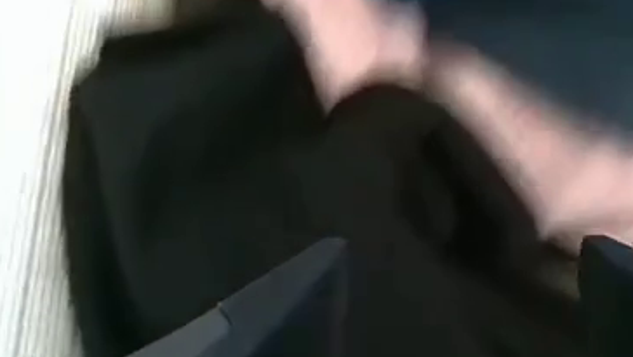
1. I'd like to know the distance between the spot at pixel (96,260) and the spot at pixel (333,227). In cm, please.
About 8 cm.
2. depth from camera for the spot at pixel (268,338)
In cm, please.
7 cm.
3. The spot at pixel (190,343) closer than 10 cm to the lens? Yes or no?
yes
